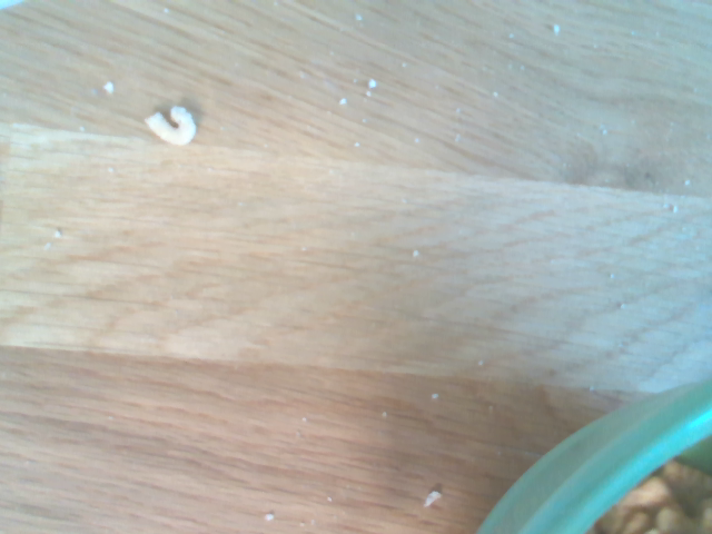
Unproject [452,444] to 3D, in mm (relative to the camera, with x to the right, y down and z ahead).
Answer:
(22, 43, 157)

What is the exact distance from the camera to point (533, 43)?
168 millimetres

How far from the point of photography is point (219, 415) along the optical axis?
0.499 ft

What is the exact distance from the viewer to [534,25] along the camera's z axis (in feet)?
0.552

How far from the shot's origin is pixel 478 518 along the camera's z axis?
0.157m

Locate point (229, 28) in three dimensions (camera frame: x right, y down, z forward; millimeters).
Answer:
(-30, -55, 159)

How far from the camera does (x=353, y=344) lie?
0.514 ft

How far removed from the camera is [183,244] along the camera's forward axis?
154 mm

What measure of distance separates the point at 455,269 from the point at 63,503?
0.101 m

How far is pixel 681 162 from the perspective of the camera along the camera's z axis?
0.557 feet

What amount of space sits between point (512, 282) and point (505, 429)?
0.035 m

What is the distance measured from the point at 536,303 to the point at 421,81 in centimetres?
6.0

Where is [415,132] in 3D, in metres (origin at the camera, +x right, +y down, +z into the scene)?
(0.014, -0.031, 0.163)

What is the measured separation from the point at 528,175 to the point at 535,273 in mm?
24

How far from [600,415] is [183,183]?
0.368 feet

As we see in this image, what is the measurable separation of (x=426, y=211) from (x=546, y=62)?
4.8 centimetres

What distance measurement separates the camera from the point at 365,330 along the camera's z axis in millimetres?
157

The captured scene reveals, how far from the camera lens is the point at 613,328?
16.4 centimetres
